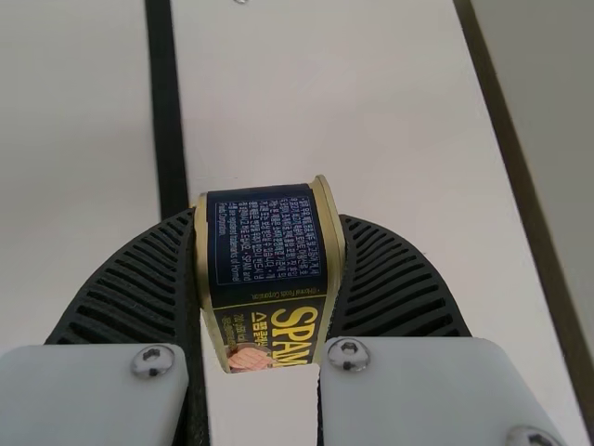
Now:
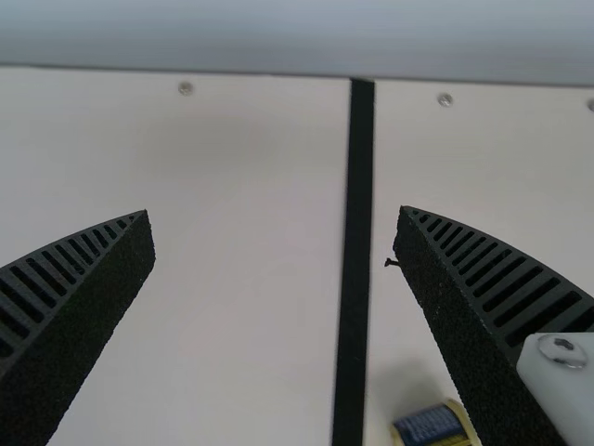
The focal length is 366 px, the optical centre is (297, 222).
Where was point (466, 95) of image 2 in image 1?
out of view
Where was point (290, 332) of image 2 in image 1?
[95, 241]
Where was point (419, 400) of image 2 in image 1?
hidden
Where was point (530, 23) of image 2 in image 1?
out of view
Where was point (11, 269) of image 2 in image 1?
on the gripper
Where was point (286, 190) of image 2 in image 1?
[73, 105]
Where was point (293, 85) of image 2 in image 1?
out of view
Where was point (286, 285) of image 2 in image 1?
[85, 198]
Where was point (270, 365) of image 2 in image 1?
[78, 277]
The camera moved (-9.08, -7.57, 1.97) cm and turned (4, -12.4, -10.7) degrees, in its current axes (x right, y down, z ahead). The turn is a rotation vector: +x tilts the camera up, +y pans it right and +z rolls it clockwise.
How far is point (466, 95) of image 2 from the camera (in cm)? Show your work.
Match in image 1: out of view, so can't triangulate
Estimated depth: about 34.8 cm
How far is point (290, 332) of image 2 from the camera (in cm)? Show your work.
Match in image 1: (95, 241)
Lens distortion: small
With the camera's turn undone = (95, 241) rotated by (-4, 12.4, 10.7) degrees = (186, 236)
Shift in x = 186 - 290 = -104 px
Pixels from centre = 186 - 297 = -111 px
Depth = (focal length * move right - pixels from centre * move ahead) / shift = (366 * (-9.08) - (-111) * 1.97) / (-104) = (-3323.28 - (-218.67)) / (-104) = -3104.61 / (-104) = 29.9 cm
